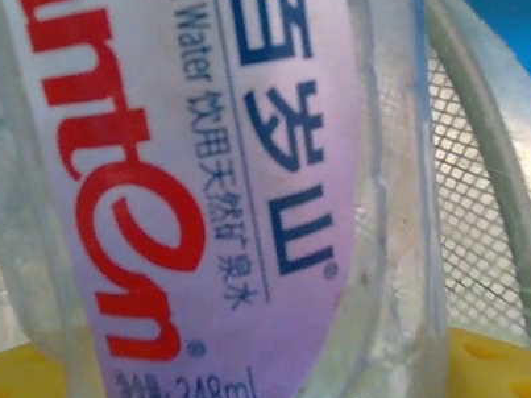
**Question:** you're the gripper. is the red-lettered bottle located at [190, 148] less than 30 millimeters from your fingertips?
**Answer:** no

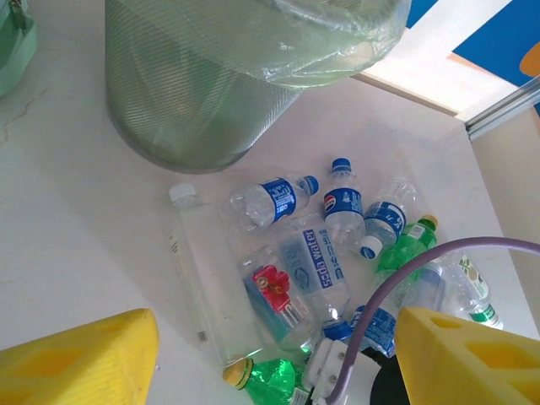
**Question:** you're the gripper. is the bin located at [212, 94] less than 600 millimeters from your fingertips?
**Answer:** yes

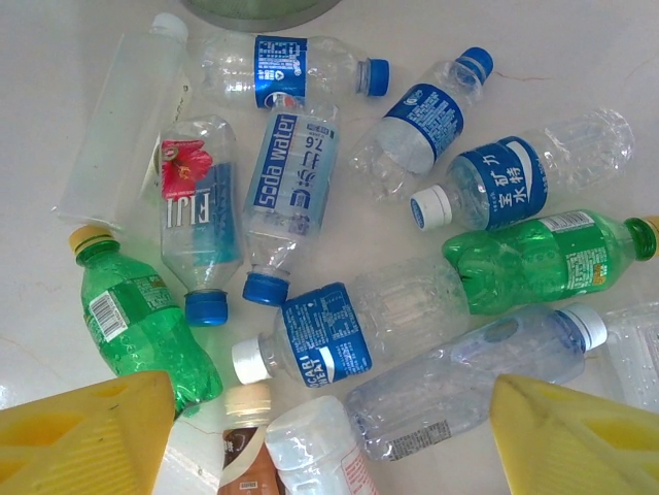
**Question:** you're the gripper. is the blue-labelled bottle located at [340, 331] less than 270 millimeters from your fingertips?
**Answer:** yes

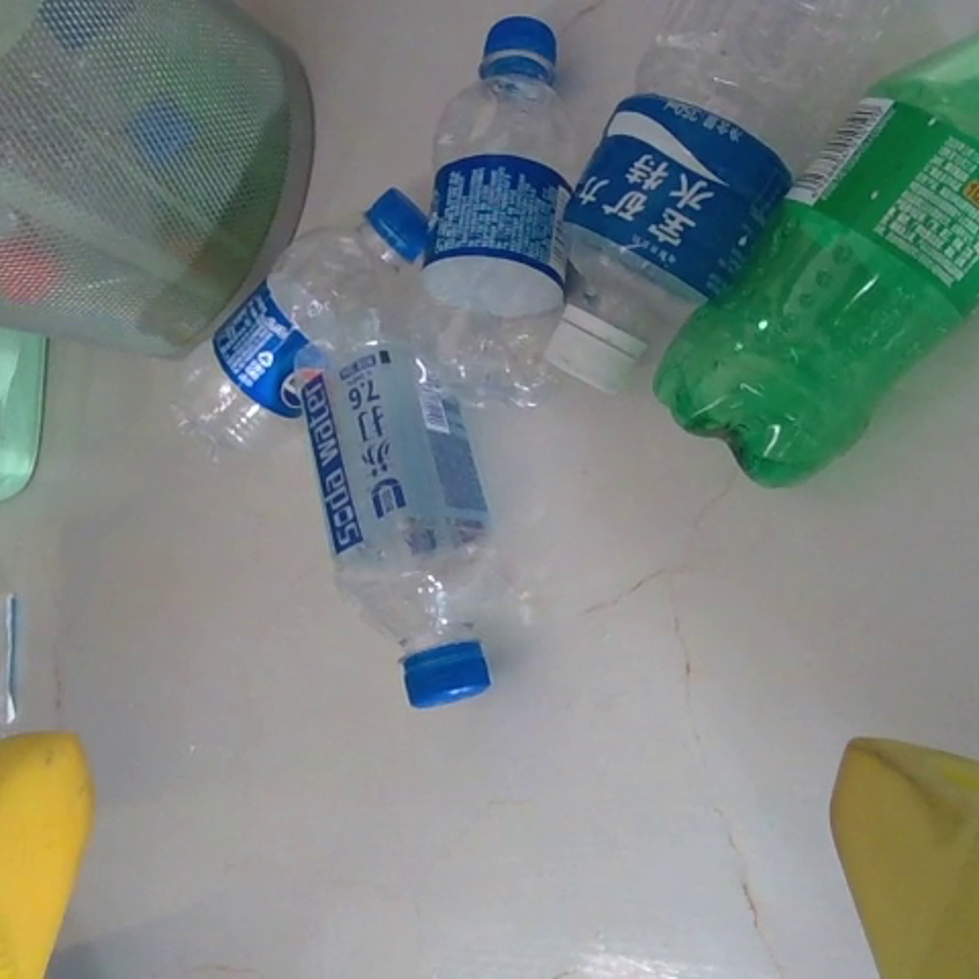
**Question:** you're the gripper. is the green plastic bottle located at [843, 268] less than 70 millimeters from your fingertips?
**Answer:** no

